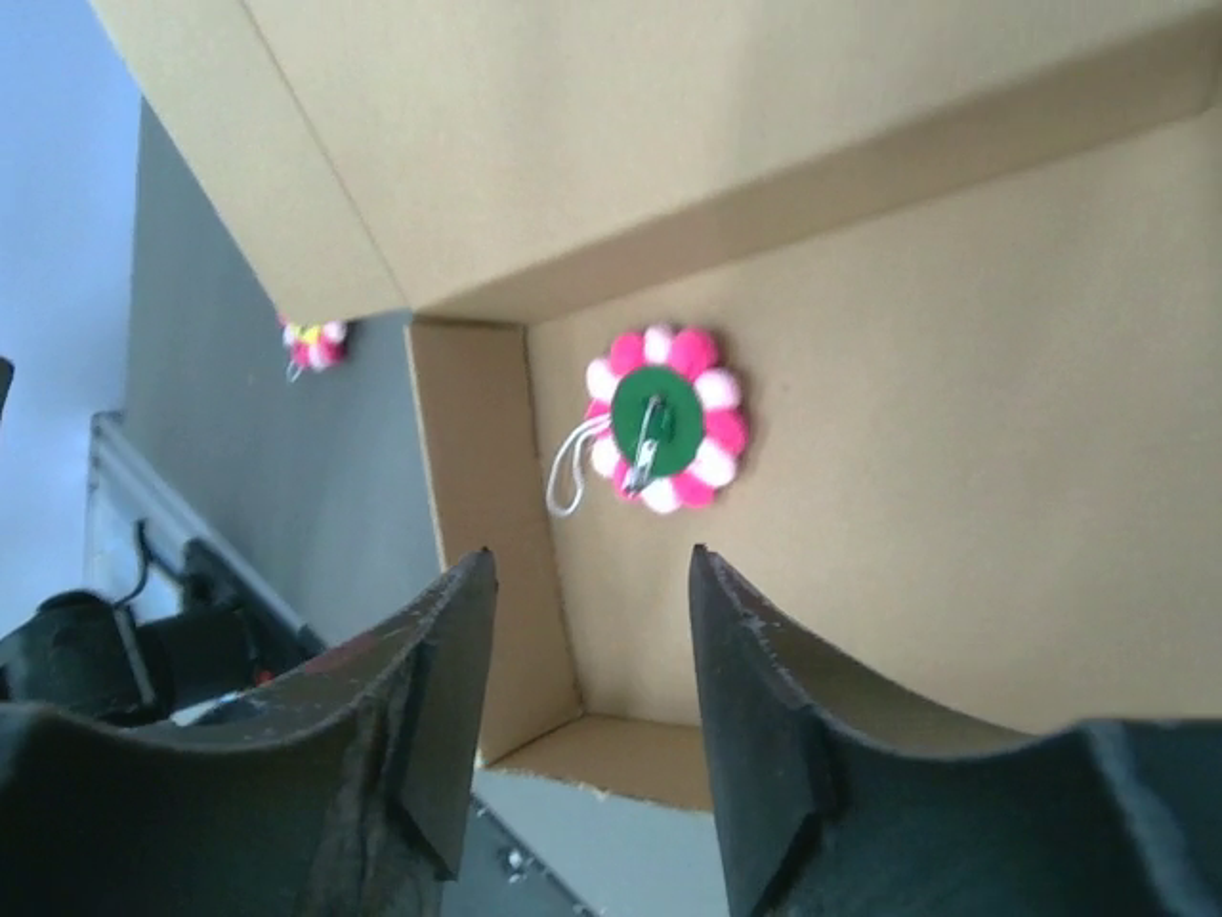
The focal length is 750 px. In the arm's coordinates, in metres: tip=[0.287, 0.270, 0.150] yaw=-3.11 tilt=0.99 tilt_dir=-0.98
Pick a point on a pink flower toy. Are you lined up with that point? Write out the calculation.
Pink flower toy: at (663, 425)
Where the gripper would land if lowered vertically: (842, 501)
Offset right in the picture ~ -0.063 m
Offset up in the picture ~ 0.025 m
Picture right, in the arm's axes = (cos(yaw), sin(yaw)) = (cos(-3.11), sin(-3.11)) = (-1.000, -0.032)
Picture up, in the arm's axes = (-sin(yaw), cos(yaw)) = (0.032, -1.000)
Move = offset right * picture right + offset up * picture up = -0.063 * (-1.000, -0.032) + 0.025 * (0.032, -1.000) = (0.064, -0.023) m
Goal = tip + move = (0.287, 0.270) + (0.064, -0.023) = (0.351, 0.247) m
Length of the move = sqrt(0.064**2 + (-0.023)**2) = 0.068 m
Lined up (within 0.02 m)? 0.068 >= 0.02, so no
